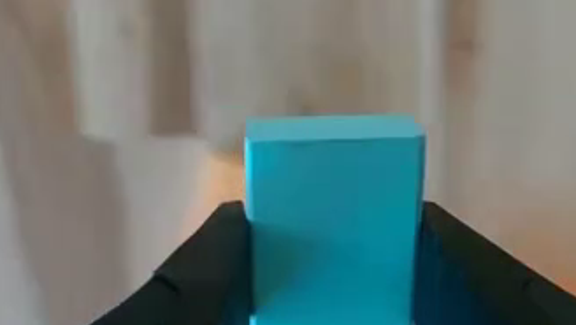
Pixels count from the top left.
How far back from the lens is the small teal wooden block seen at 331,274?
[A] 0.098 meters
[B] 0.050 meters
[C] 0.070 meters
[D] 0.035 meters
[A]

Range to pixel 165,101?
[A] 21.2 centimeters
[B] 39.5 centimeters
[A]

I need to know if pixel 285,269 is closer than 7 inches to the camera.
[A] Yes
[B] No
[A]

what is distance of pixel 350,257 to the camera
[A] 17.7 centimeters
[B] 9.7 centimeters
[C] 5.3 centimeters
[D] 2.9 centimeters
[B]

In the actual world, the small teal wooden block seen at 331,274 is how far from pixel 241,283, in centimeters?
1.9 centimeters.

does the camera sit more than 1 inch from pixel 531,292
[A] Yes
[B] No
[A]

